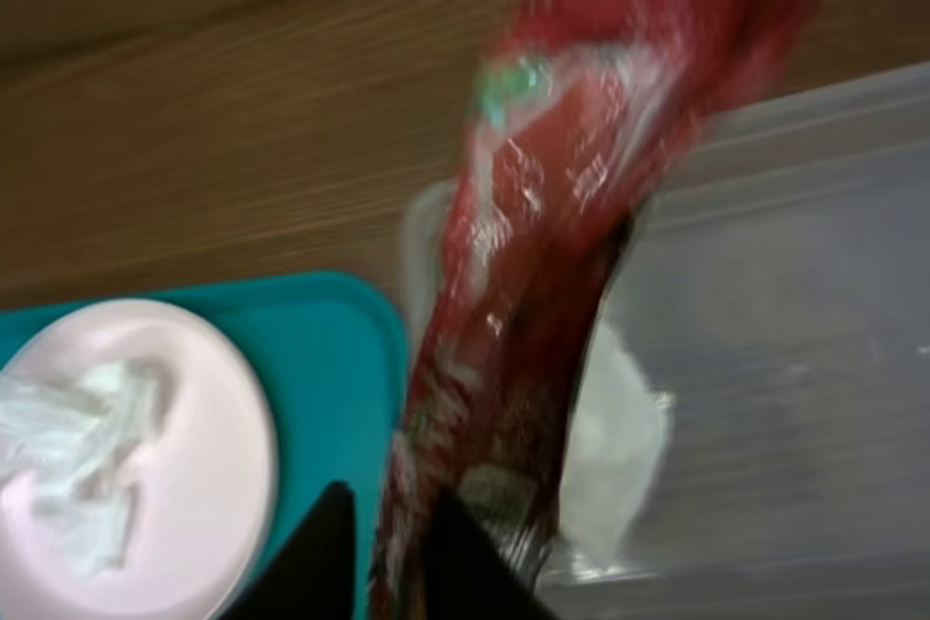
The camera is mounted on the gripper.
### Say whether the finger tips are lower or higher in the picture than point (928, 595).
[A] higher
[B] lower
A

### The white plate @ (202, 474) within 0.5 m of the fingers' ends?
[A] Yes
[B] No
A

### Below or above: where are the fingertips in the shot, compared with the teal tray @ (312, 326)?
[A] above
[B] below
B

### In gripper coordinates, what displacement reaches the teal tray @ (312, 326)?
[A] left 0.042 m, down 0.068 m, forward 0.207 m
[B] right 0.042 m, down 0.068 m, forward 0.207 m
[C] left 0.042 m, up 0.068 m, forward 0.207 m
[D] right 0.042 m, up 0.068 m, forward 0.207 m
A

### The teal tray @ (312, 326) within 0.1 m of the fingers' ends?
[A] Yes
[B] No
B

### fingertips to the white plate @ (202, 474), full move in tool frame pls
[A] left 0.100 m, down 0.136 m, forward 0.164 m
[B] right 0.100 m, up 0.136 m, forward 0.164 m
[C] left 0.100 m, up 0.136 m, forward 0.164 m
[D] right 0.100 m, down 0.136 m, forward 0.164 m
A

